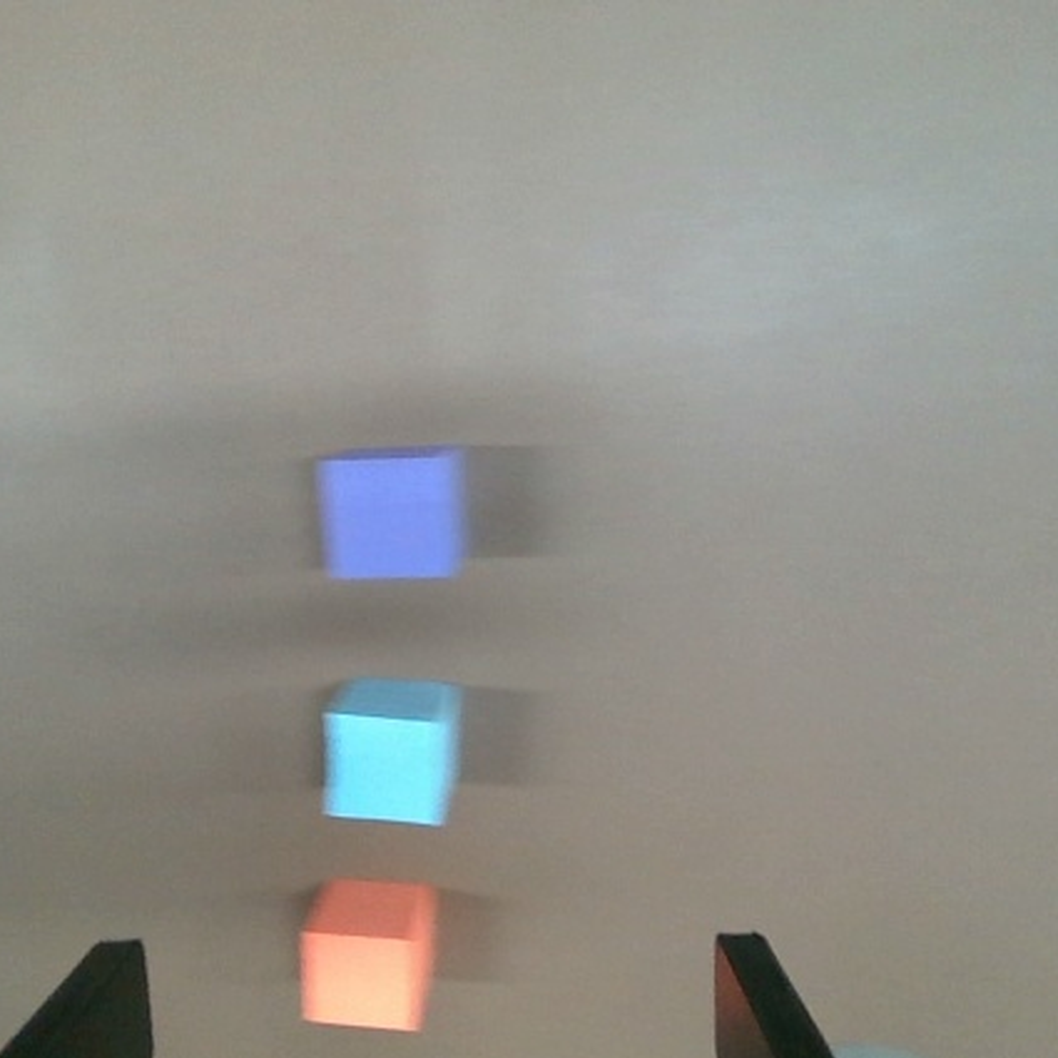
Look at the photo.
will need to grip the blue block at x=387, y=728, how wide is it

0.07 m.

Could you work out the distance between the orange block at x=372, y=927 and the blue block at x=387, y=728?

0.13 m.

